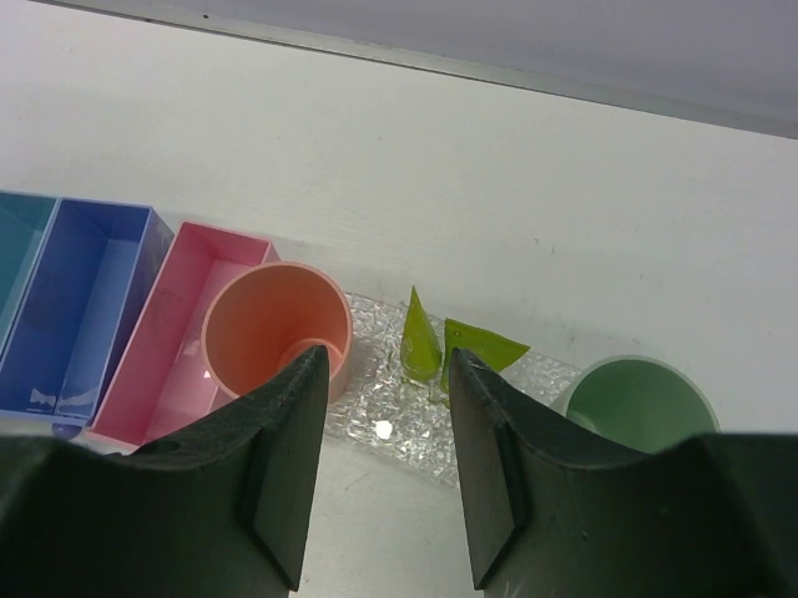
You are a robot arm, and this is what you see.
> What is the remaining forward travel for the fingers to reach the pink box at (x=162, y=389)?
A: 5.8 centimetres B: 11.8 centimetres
B
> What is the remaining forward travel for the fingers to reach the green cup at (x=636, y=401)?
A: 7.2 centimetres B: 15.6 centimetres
A
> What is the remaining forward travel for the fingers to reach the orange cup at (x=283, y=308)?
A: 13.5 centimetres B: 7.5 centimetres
A
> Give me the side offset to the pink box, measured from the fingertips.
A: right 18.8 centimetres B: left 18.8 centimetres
B
